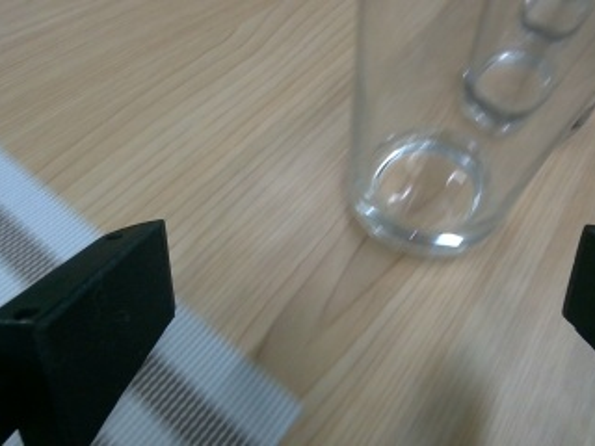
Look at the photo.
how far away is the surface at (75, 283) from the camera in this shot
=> approx. 6.4 cm
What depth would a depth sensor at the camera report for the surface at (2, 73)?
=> approx. 19.8 cm
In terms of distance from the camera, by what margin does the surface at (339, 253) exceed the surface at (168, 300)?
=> approx. 5.2 cm
